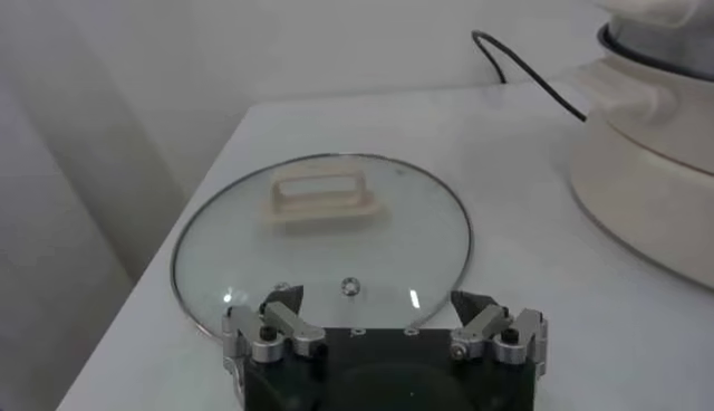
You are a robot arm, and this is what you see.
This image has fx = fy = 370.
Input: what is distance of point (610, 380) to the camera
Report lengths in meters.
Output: 0.220
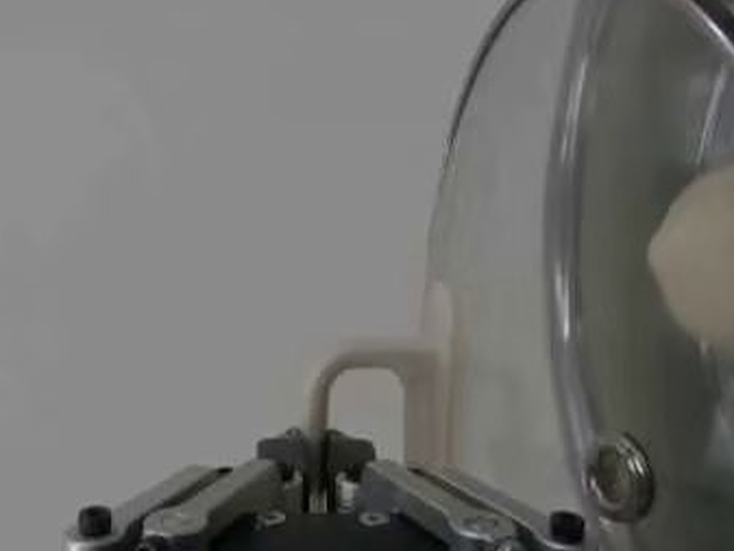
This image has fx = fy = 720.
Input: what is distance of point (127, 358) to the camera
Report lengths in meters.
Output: 0.554
